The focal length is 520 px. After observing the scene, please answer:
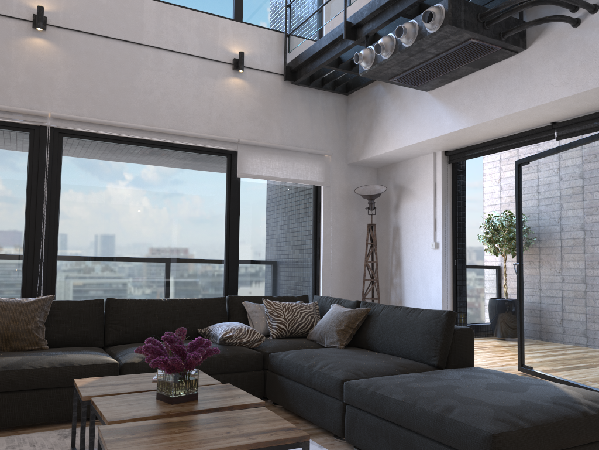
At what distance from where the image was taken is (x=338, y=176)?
547 centimetres

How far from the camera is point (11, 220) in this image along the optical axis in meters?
4.08

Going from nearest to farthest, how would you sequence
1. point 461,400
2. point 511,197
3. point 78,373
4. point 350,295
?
point 461,400, point 78,373, point 350,295, point 511,197

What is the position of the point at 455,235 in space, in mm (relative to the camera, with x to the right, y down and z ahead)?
(1450, 21, 4826)

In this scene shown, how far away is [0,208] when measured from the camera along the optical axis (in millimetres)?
4050

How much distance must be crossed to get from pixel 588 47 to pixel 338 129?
2.68 m

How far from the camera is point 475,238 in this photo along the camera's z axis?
41655mm

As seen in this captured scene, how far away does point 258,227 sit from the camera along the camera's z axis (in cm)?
509

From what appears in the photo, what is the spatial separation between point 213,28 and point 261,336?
294cm

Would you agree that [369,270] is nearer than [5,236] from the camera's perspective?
No

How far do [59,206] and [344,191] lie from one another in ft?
9.02

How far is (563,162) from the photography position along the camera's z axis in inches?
177

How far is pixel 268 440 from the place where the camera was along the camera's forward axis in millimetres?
1737

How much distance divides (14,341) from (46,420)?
65cm

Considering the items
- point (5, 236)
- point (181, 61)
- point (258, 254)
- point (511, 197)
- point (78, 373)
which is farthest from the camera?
point (511, 197)

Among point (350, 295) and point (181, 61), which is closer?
point (181, 61)

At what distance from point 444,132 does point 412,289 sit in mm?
1622

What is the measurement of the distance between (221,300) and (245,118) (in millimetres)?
1798

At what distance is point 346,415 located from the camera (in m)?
2.72

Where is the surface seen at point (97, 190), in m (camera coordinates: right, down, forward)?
(-1.71, -0.36, 4.40)

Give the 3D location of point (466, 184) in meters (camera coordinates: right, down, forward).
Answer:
(13.57, -3.90, 42.14)

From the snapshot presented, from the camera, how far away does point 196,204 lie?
4801 mm

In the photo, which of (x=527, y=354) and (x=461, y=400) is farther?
(x=527, y=354)
